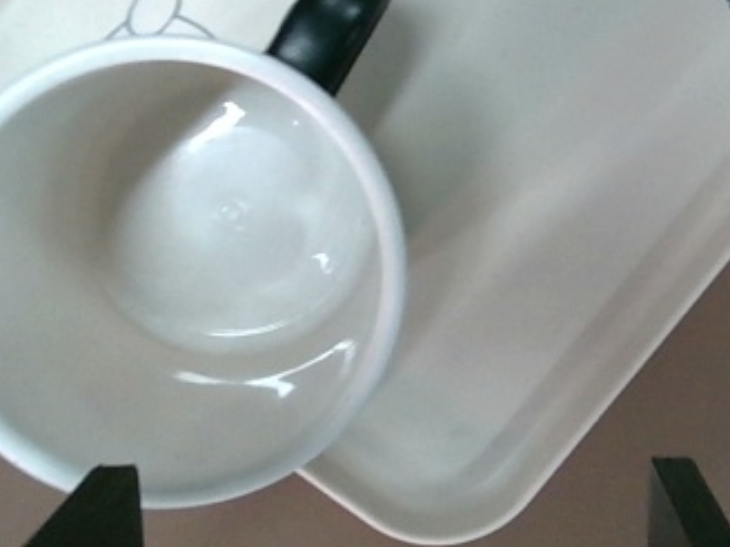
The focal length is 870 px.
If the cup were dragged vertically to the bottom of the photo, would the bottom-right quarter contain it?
no
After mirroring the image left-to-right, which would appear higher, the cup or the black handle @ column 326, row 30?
the black handle
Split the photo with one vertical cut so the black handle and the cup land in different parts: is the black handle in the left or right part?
right
